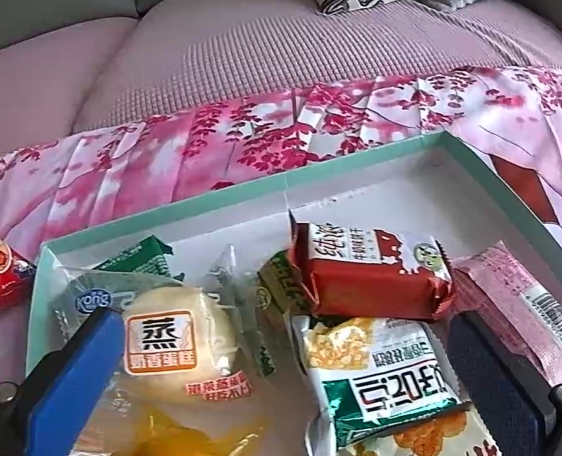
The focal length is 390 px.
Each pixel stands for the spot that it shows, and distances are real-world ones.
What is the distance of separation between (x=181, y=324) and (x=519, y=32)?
564mm

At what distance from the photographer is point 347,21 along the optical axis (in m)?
0.442

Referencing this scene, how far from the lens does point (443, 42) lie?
40.6 cm

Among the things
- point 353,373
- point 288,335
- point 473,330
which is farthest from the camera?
point 288,335

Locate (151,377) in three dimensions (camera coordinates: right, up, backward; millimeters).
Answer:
(-53, -62, -145)

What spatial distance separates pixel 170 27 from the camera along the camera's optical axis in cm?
55.0

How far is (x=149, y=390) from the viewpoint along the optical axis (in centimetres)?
14.7

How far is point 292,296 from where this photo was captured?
0.180m

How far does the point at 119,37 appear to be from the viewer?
2.320 ft

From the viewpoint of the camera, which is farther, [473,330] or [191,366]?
[191,366]

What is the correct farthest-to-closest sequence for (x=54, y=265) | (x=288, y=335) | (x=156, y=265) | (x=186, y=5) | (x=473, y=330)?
(x=186, y=5) > (x=54, y=265) > (x=156, y=265) > (x=288, y=335) > (x=473, y=330)

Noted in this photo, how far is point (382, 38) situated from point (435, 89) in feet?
0.391

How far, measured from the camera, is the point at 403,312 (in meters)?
0.162

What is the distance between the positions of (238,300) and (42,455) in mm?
138

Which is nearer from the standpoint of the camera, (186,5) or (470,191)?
(470,191)

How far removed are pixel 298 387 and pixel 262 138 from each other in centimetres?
20.2

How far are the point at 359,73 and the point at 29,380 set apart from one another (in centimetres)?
39.1

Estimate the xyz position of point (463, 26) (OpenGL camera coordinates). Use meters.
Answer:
(0.246, 0.265, -0.426)

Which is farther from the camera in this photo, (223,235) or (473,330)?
(223,235)

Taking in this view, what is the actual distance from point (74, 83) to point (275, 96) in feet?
1.276

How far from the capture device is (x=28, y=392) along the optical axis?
0.066m

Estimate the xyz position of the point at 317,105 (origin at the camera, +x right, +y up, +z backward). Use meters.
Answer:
(0.033, 0.109, -0.334)

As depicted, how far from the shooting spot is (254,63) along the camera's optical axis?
0.410 metres
